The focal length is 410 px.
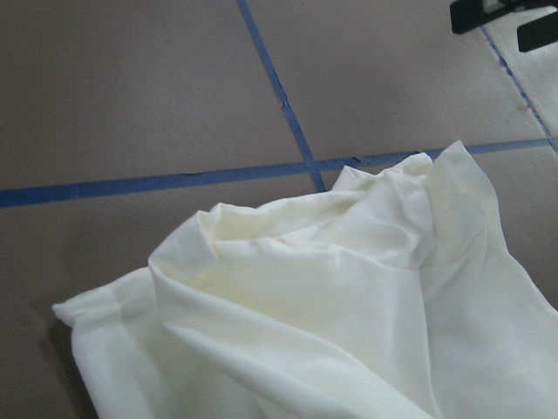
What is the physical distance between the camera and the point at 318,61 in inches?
14.67

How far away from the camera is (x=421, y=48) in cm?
47.2

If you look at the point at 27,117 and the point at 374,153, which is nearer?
the point at 27,117

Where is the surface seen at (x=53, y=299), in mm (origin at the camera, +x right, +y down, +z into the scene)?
(-108, 42, 194)

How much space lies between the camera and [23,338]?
182 mm

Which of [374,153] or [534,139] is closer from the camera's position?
[374,153]

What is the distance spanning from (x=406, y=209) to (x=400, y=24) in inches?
10.89

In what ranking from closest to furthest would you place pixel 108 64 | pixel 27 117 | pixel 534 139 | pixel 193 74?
pixel 27 117
pixel 108 64
pixel 193 74
pixel 534 139

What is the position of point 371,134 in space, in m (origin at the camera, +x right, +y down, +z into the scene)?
(0.082, -0.068, 0.360)

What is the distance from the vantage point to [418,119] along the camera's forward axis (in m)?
0.40

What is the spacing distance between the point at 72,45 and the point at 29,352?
0.19m

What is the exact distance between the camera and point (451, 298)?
0.990 feet

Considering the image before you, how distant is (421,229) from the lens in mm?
310

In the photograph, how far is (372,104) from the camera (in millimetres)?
381

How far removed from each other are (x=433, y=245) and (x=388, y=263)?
0.05 m

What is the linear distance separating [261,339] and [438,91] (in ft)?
1.17

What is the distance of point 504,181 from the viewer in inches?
16.82

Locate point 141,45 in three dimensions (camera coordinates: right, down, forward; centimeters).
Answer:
(-9.8, -11.8, 28.7)

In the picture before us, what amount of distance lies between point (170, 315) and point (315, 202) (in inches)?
4.87

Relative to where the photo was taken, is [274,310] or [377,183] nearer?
[274,310]

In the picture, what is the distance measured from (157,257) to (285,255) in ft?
0.24

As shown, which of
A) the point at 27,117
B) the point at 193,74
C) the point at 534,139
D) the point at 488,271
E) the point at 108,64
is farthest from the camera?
the point at 534,139

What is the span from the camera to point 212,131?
0.28m
